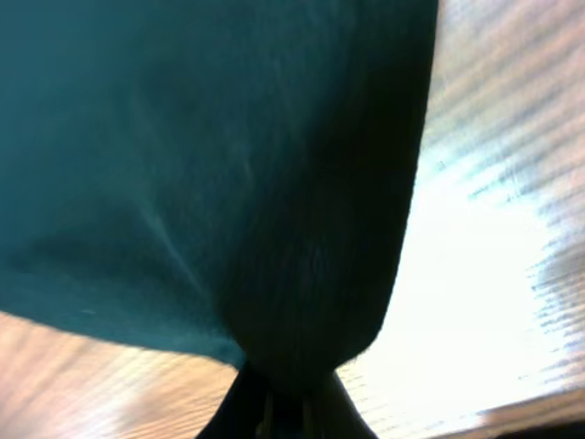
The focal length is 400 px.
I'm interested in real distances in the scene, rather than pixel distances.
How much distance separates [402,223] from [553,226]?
0.063 m

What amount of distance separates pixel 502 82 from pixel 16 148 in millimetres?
245

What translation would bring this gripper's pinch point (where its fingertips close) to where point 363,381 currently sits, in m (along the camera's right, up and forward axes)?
(0.043, -0.060, 0.136)

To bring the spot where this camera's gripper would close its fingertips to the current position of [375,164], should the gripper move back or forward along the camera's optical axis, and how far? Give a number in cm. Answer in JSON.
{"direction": "forward", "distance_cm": 8.3}

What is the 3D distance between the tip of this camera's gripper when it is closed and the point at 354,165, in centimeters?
10.8

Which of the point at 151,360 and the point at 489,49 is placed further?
the point at 151,360

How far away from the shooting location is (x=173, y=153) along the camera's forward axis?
7.76 inches

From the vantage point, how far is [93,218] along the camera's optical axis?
22.5cm

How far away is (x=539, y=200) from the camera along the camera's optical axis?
0.547 feet

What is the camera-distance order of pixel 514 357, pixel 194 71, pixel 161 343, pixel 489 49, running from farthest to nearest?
1. pixel 161 343
2. pixel 514 357
3. pixel 194 71
4. pixel 489 49

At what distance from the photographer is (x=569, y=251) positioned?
0.566 feet

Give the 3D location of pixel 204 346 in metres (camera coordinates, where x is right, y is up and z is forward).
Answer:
(-0.057, -0.081, 0.252)

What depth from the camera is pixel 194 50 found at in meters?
0.172

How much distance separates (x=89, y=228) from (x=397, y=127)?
0.589ft

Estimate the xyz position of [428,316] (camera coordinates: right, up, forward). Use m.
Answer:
(0.069, -0.050, 0.203)

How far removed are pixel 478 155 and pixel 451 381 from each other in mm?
126

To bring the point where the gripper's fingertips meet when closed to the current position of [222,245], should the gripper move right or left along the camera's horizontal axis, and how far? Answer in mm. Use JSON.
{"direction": "left", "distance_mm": 36}

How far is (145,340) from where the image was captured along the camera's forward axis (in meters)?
0.263

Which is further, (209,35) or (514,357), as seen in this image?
(514,357)

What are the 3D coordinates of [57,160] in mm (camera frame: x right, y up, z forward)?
(-129, 33, 214)

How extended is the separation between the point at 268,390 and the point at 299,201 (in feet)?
0.415

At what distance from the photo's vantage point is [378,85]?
0.540 ft

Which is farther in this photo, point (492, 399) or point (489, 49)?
point (492, 399)

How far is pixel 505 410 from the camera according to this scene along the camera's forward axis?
212 millimetres

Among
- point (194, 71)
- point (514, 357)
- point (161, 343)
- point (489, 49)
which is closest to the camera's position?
point (489, 49)

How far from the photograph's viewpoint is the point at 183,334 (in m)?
0.251

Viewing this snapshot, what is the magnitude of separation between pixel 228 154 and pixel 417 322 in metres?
0.129
